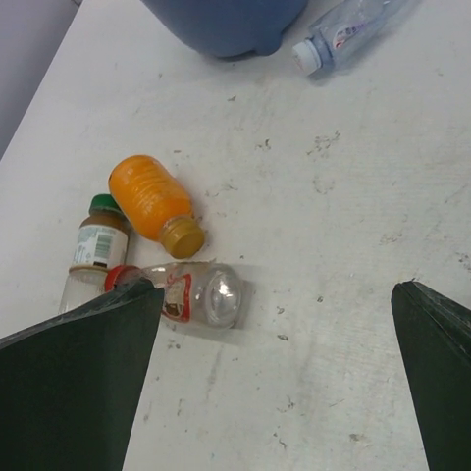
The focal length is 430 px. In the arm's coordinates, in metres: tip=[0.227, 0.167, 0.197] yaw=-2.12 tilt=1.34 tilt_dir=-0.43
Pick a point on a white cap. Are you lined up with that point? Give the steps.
White cap: at (305, 53)
Spot straight below the gripper: (396, 365)
Offset right in the picture ≈ -0.049 m
Offset up in the picture ≈ 0.303 m
Picture right, in the arm's axes = (cos(yaw), sin(yaw)) = (cos(-2.12), sin(-2.12)) = (-0.522, -0.853)
Picture up, in the arm's axes = (-sin(yaw), cos(yaw)) = (0.853, -0.522)
Move = offset right * picture right + offset up * picture up = -0.049 * (-0.522, -0.853) + 0.303 * (0.853, -0.522) = (0.284, -0.116) m
Goal = tip + move = (0.227, 0.167) + (0.284, -0.116) = (0.511, 0.051) m
Distance to move = sqrt(0.284^2 + (-0.116)^2) = 0.307 m
Lined up (within 0.02 m)? 0.307 >= 0.02, so no
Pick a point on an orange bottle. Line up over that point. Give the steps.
Orange bottle: at (152, 198)
Spot straight below the gripper: (396, 365)
Offset right in the picture ≈ -0.208 m
Offset up in the picture ≈ 0.164 m
Picture right, in the arm's axes = (cos(yaw), sin(yaw)) = (cos(-2.12), sin(-2.12)) = (-0.522, -0.853)
Picture up, in the arm's axes = (-sin(yaw), cos(yaw)) = (0.853, -0.522)
Move = offset right * picture right + offset up * picture up = -0.208 * (-0.522, -0.853) + 0.164 * (0.853, -0.522) = (0.248, 0.092) m
Goal = tip + move = (0.227, 0.167) + (0.248, 0.092) = (0.475, 0.259) m
Distance to move = sqrt(0.248^2 + 0.092^2) = 0.265 m
Already lined up (within 0.02 m)? 0.265 >= 0.02, so no
